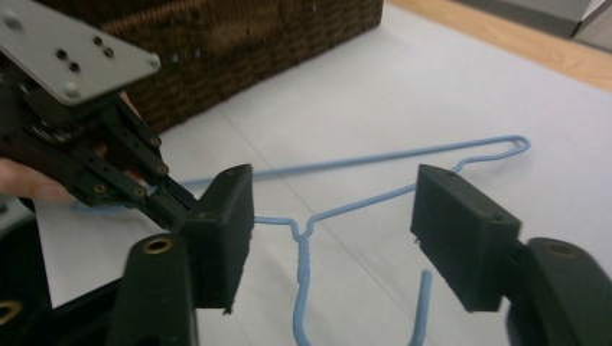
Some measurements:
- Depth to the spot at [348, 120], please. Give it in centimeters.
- 31.7 cm
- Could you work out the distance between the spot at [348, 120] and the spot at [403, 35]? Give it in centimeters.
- 16.6 cm
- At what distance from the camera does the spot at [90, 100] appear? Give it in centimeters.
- 16.2 cm
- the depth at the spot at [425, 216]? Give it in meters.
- 0.097 m
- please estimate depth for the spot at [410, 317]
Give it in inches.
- 8.0 in
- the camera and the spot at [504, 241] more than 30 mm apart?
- Yep
